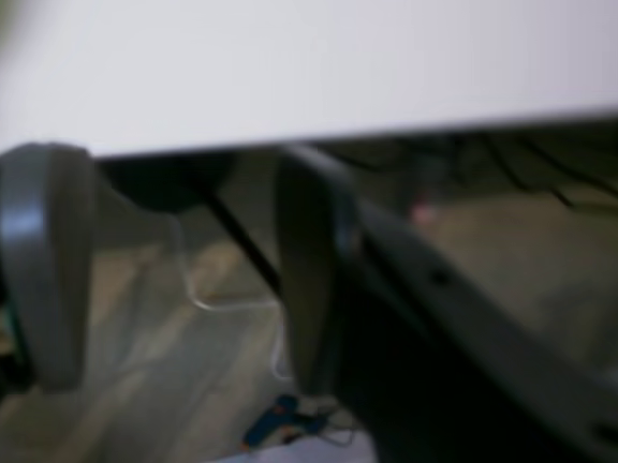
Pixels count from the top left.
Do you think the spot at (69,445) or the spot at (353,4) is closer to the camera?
spot at (353,4)

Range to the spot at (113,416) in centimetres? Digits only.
122.2

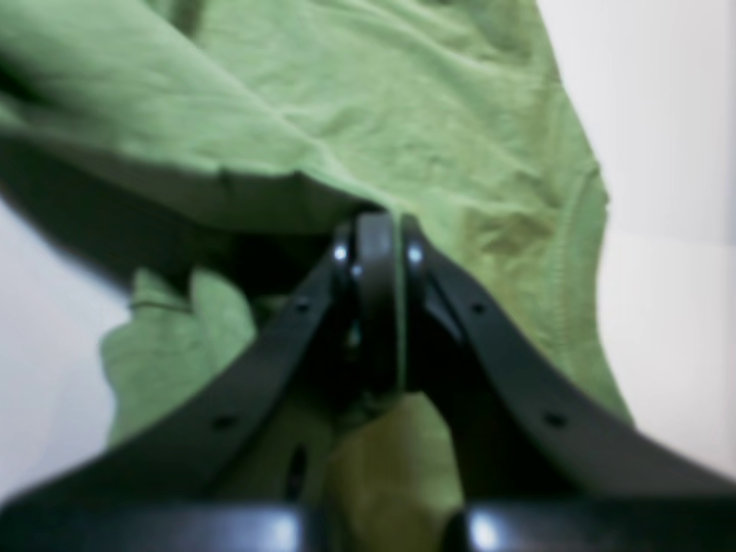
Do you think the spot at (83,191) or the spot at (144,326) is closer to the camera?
spot at (144,326)

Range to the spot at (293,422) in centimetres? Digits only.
7.1

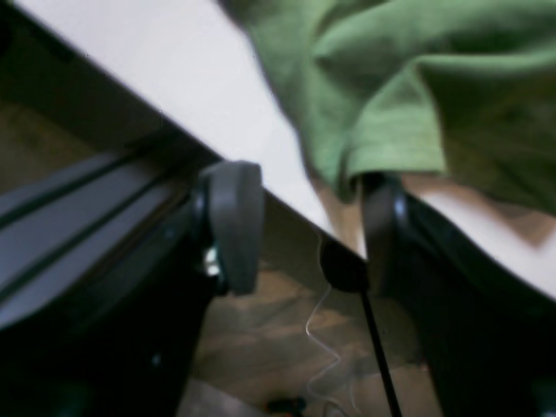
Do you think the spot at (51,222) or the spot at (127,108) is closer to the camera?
spot at (51,222)

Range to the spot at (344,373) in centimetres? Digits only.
128.8

